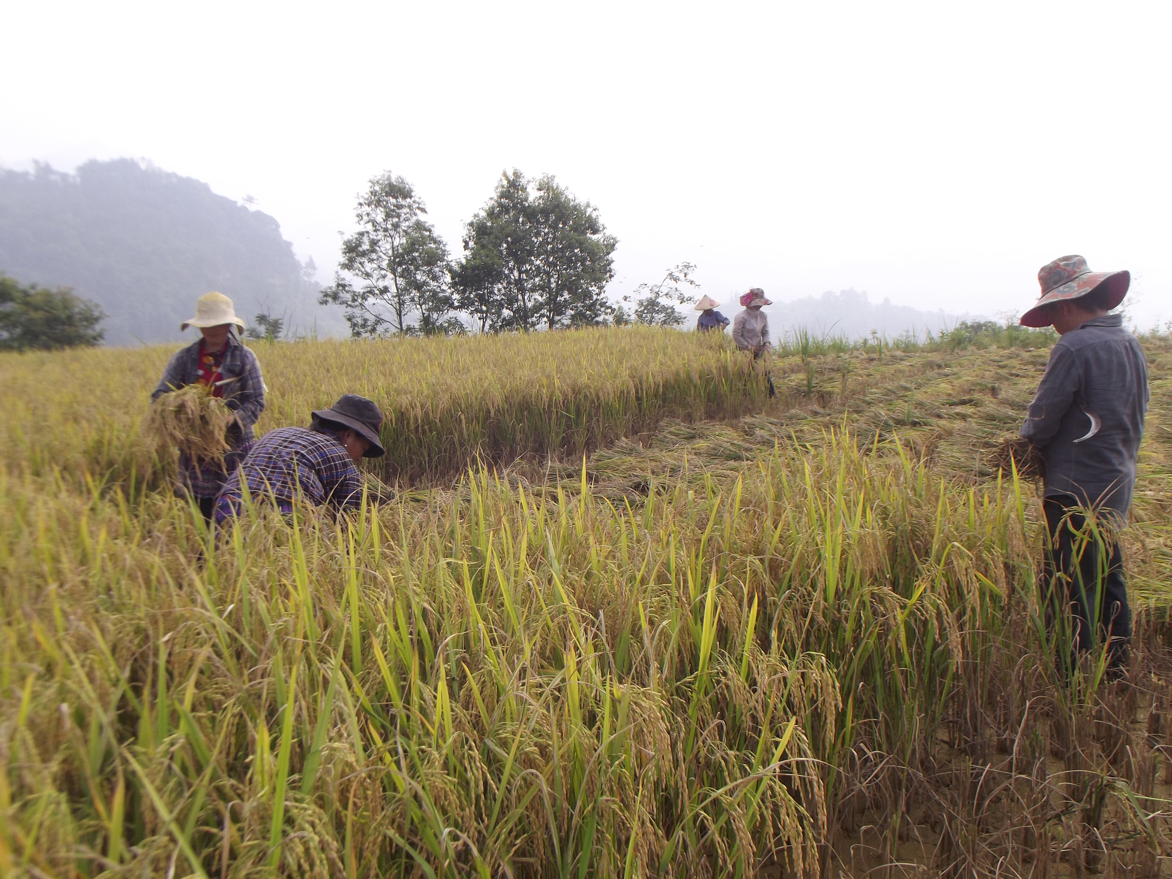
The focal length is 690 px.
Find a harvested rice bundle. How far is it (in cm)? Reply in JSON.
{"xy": [191, 423], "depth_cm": 322.8}
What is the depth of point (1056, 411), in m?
2.784
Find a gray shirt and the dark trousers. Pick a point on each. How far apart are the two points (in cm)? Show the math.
Gray shirt: at (1092, 415), depth: about 270.9 cm
Dark trousers: at (1085, 582), depth: about 268.4 cm
Offset in the image plane: about 65.8 cm
Depth offset = 270.9 - 268.4 = 2.5 cm
Distance = sqrt(offset in the image plane^2 + depth offset^2) = sqrt(65.8^2 + 2.5^2) = 65.8 cm
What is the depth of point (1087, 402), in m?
2.735
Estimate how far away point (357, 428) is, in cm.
356.6
